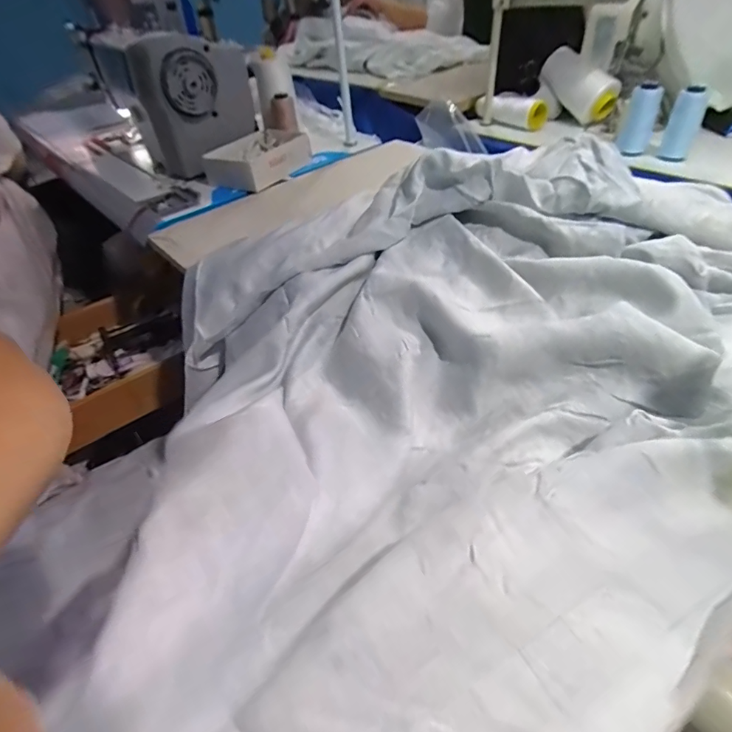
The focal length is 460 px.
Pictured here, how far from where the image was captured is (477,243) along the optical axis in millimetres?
494

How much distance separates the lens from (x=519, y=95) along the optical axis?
1.002 meters

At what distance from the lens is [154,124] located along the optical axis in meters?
0.835

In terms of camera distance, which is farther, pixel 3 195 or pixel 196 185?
pixel 3 195

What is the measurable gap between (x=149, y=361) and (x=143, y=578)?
0.856 metres

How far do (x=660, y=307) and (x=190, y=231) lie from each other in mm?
660

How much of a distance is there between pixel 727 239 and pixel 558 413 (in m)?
0.332

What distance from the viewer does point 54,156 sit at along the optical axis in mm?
1032

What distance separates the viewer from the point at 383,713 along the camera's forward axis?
14.8 cm

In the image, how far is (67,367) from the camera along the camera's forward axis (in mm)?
930

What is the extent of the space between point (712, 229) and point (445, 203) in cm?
29.1

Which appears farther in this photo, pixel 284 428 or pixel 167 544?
pixel 284 428

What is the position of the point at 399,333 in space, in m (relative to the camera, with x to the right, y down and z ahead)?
(0.032, -0.031, 0.434)

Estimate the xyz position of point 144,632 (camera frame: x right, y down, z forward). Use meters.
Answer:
(-0.071, 0.085, 0.147)

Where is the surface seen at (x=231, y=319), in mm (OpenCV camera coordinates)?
(-154, -53, 526)

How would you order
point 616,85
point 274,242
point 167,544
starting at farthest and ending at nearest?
point 616,85
point 274,242
point 167,544

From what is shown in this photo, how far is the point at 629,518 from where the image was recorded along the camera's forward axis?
25.7 centimetres

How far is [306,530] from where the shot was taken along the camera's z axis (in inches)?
9.04

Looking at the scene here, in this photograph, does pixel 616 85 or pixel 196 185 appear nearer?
pixel 196 185

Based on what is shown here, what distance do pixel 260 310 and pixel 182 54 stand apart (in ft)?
1.830

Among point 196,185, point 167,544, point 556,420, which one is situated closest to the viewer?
point 167,544

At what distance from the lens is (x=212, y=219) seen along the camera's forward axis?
0.770 m

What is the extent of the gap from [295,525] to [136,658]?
0.299 ft
